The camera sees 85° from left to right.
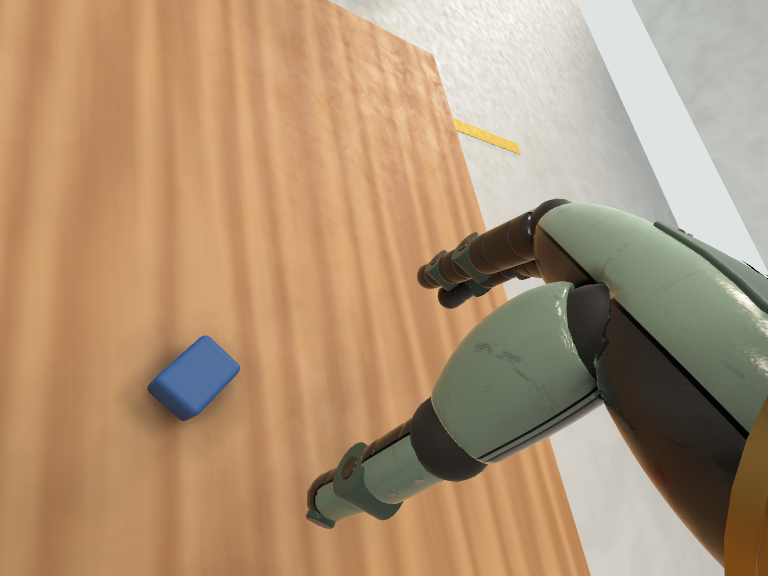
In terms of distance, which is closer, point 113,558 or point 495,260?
point 495,260

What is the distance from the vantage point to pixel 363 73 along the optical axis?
24.76 inches

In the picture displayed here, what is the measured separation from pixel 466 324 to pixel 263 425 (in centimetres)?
30.6

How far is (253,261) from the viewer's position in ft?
1.34

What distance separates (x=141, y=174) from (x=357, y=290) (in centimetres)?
23.6

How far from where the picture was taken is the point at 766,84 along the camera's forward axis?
620.5 cm

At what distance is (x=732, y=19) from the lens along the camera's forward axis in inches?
257.36

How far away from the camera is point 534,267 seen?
0.469 feet

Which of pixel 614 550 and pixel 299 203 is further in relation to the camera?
pixel 614 550

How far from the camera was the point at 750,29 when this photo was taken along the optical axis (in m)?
6.36

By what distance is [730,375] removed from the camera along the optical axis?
5.0 centimetres

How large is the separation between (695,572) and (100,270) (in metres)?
2.82

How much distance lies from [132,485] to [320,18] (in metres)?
0.63

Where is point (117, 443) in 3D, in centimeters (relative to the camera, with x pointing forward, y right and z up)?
(29.5, -18.8, -11.0)

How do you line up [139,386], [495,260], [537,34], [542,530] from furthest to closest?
1. [537,34]
2. [542,530]
3. [139,386]
4. [495,260]

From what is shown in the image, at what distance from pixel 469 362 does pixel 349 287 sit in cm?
39.0

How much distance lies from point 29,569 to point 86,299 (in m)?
0.17

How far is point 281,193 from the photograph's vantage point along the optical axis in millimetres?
458

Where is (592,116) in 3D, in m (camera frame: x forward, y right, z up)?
(3.703, 1.849, 1.521)

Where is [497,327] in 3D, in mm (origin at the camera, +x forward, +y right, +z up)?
(79, 22, -8)

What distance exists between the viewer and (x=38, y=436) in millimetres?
271

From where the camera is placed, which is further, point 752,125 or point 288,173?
point 752,125

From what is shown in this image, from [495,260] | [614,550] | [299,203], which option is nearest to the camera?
[495,260]
